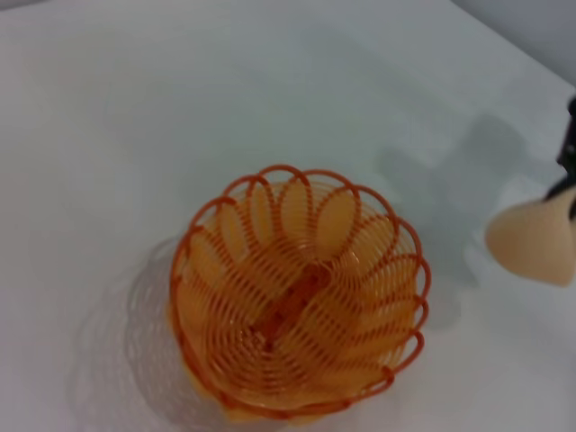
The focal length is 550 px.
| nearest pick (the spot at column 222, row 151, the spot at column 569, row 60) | The spot at column 222, row 151. |
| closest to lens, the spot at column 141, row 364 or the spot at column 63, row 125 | The spot at column 141, row 364. |
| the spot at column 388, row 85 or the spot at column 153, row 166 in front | The spot at column 153, row 166. |
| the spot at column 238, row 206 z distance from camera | 12 inches. |
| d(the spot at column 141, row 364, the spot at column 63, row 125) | 7 inches. |
